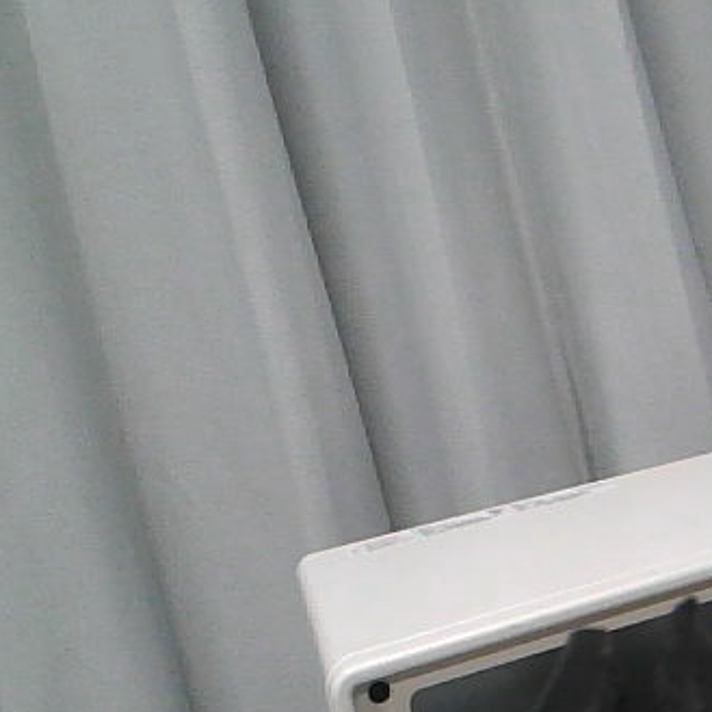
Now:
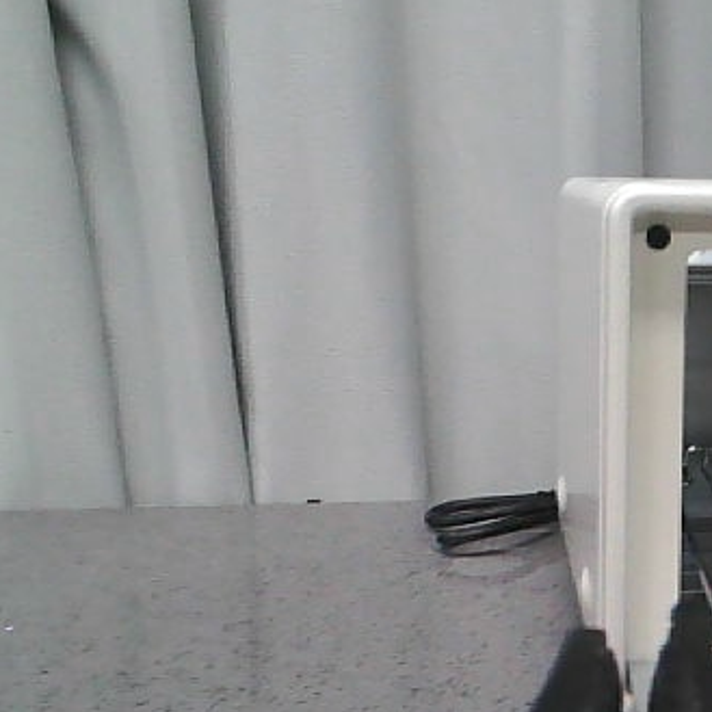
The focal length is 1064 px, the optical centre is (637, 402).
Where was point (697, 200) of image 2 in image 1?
[405, 662]
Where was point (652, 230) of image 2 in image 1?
[373, 687]
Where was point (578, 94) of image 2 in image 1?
[302, 442]
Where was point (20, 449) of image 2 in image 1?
out of view
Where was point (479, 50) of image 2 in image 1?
[199, 416]
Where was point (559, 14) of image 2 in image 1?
[269, 376]
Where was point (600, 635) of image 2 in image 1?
on the gripper
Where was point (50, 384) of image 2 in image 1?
out of view
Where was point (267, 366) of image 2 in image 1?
out of view
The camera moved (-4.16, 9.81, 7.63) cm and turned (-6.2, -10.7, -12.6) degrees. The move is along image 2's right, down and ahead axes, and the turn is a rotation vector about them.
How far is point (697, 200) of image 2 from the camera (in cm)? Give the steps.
Same point in image 1: (405, 662)
Lens distortion: small
Corrected for the turn = (405, 662) rotated by (6.2, 10.7, 12.6) degrees = (572, 505)
Parallax in y = 505 - 200 = 305 px
Pixels from centre = 505 - 402 = 103 px
Depth = (focal length * move down - pixels from centre * move ahead) / parallax = (1064 * 9.81 - 103 * 7.63) / 305 = (10437.84 - 785.89) / 305 = 9651.95 / 305 = 31.6 cm
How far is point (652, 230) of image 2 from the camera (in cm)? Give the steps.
Same point in image 1: (373, 687)
Lens distortion: small
Corrected for the turn = (373, 687) rotated by (6.2, 10.7, 12.6) degrees = (538, 521)
Parallax in y = 521 - 230 = 291 px
Pixels from centre = 521 - 402 = 119 px
Depth = (focal length * move down - pixels from centre * move ahead) / parallax = (1064 * 9.81 - 119 * 7.63) / 291 = (10437.84 - 907.97) / 291 = 9529.87 / 291 = 32.7 cm
